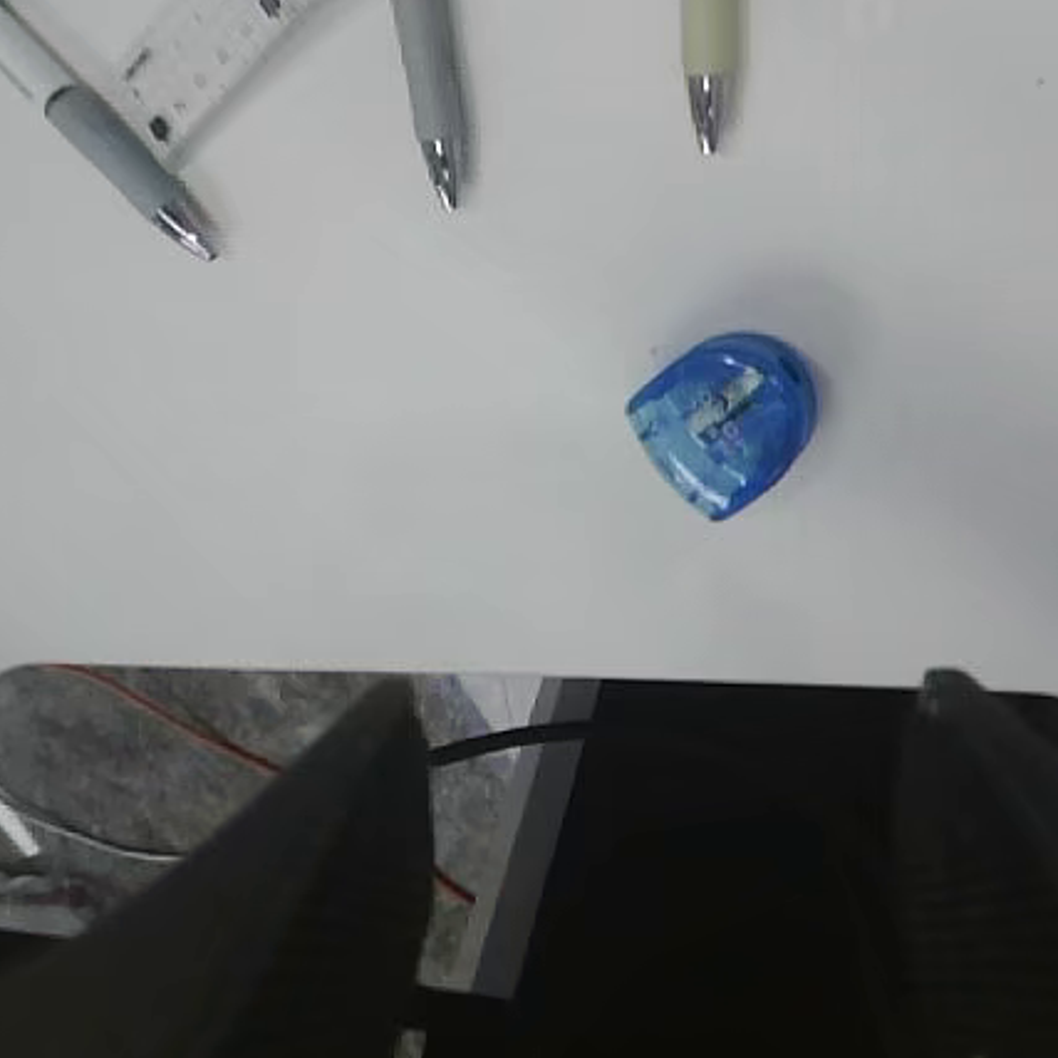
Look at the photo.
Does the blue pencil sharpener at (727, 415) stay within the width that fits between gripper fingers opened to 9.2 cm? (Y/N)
Y
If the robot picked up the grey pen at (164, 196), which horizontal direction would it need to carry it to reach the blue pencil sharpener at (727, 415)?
right
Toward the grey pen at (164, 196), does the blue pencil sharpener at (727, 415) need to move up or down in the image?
up
